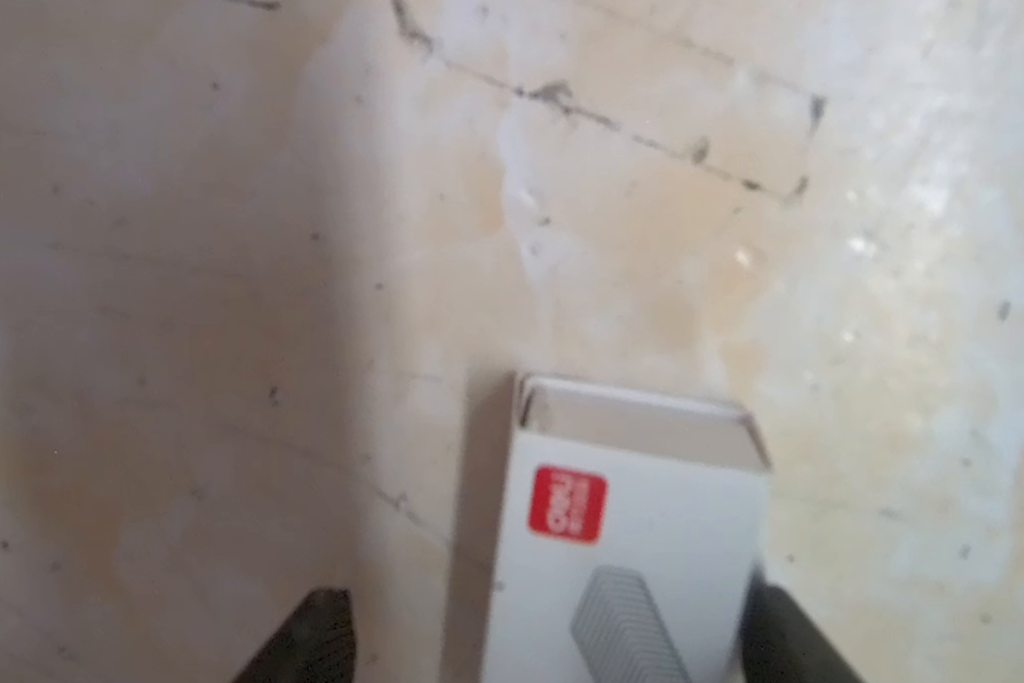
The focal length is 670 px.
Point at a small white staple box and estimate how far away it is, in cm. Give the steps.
Pixel: (622, 588)
Opposite edges: (490, 602), (738, 633)
Size in pixels = sqrt((738 - 490)^2 + (633 - 602)^2) = 250 px
True size ≈ 3.1 cm
Depth = focal length * true size / size in pixels = 670 * 3.1 / 250 = 8.3 cm
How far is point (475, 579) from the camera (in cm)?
10.0
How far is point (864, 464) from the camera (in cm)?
9.2
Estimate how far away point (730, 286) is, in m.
0.09
